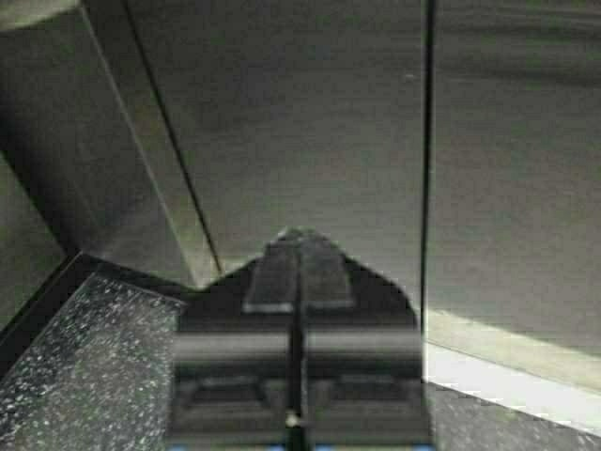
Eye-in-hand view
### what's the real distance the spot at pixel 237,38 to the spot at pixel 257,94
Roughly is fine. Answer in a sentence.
It comes to 78 millimetres.

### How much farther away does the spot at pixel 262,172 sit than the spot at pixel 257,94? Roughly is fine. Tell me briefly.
Something like 114 millimetres.

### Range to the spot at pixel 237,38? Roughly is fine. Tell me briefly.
672 millimetres, roughly.

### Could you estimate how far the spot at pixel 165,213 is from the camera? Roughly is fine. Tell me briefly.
Maybe 1024 millimetres.

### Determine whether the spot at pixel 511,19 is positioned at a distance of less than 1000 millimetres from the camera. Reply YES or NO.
YES

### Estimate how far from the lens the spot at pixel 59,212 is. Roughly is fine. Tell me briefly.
Depth: 1206 millimetres.

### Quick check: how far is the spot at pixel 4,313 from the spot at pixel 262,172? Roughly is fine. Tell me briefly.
593 millimetres or so.

